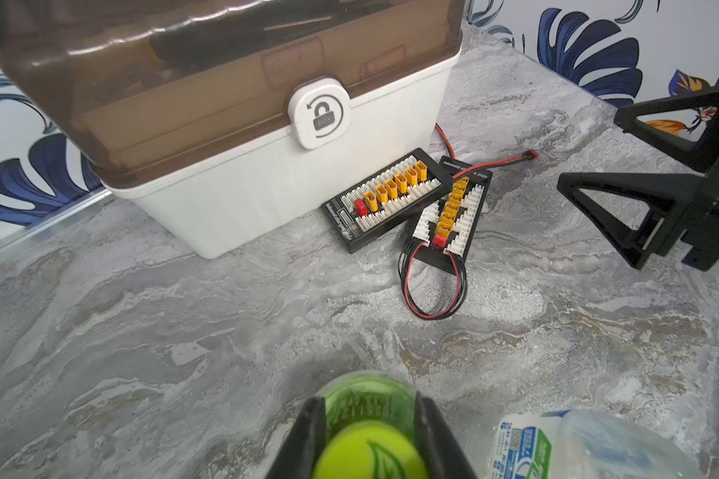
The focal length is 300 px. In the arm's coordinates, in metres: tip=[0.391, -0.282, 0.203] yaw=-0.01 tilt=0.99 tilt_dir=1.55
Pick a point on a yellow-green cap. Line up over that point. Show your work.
Yellow-green cap: pixel (369, 474)
Going straight down, the gripper lands at: (370, 425)
Gap right in the picture ~ -0.001 m
Gap up in the picture ~ -0.012 m
Picture right, in the arm's axes = (cos(yaw), sin(yaw)) = (cos(-0.01), sin(-0.01)) = (1.000, -0.010)
Picture up, in the arm's axes = (-sin(yaw), cos(yaw)) = (0.010, 1.000)
Move = gap right * picture right + gap up * picture up = -0.001 * (1.000, -0.010) + (-0.012) * (0.010, 1.000) = (-0.001, -0.012) m
Goal = tip + move = (0.391, -0.282) + (-0.001, -0.012) = (0.390, -0.294) m
Length of the move = sqrt((-0.001)**2 + (-0.012)**2) = 0.012 m
Already lined up (within 0.02 m)? 0.012 < 0.02, so yes
